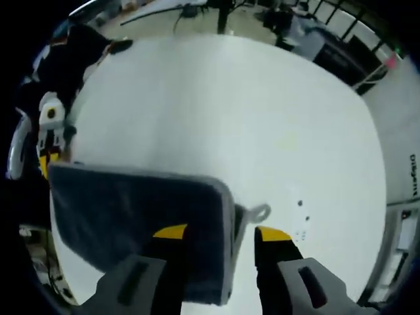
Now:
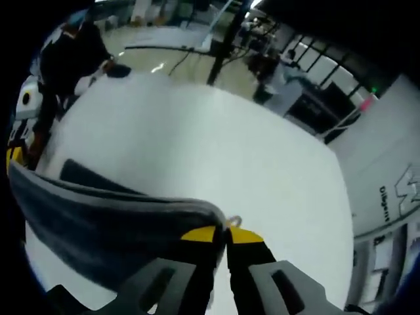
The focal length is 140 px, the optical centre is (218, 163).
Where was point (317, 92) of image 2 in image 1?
[339, 43]
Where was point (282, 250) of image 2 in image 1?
[318, 200]
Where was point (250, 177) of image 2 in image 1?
[275, 111]
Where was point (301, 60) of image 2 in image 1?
[317, 13]
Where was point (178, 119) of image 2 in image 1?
[188, 65]
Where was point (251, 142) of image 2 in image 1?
[272, 77]
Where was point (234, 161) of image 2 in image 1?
[255, 95]
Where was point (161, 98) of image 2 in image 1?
[168, 53]
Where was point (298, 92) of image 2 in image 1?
[319, 42]
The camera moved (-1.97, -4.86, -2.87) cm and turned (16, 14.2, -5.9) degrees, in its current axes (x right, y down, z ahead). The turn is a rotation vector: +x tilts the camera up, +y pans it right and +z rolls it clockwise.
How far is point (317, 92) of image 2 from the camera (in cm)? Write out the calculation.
In image 1: (339, 43)
Lens distortion: too large to triangulate
Depth ≈ 166.1 cm
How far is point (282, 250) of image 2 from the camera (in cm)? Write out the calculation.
In image 1: (318, 200)
Lens distortion: too large to triangulate
Depth ≈ 23.7 cm
